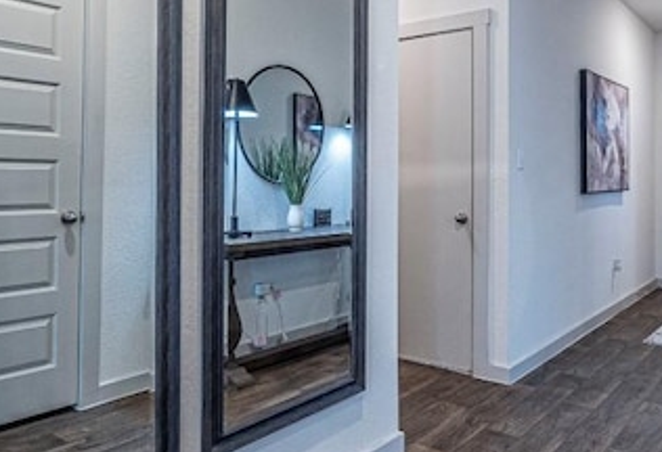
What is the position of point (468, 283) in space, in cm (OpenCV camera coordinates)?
(78, 32, 352)

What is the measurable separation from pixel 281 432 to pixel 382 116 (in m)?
1.18

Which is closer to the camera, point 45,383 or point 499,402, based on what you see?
point 45,383

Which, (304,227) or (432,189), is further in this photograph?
(432,189)

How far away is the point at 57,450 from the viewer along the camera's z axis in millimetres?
1474

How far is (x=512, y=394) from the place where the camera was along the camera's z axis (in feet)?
10.6

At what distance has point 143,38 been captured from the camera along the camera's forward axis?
153cm

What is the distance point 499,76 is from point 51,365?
268cm

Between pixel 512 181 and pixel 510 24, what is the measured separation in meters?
0.86

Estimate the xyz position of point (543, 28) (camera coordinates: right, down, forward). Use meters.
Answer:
(1.32, -1.23, 3.72)

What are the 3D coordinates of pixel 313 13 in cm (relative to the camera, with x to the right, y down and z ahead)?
(-6, -71, 204)

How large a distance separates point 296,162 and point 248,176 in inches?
9.0

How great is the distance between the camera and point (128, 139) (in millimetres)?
1530

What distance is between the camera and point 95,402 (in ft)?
5.07

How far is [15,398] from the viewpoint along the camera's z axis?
1418mm

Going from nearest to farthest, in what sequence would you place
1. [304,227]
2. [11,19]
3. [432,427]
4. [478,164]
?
1. [11,19]
2. [304,227]
3. [432,427]
4. [478,164]

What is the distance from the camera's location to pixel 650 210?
6.01 m

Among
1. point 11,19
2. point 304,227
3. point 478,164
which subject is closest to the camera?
point 11,19

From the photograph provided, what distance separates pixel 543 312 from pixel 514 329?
0.46 metres

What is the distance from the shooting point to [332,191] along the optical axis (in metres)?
2.14

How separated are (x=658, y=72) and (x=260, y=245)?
5.68m

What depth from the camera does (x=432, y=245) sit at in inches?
144

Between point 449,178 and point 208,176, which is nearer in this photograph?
point 208,176
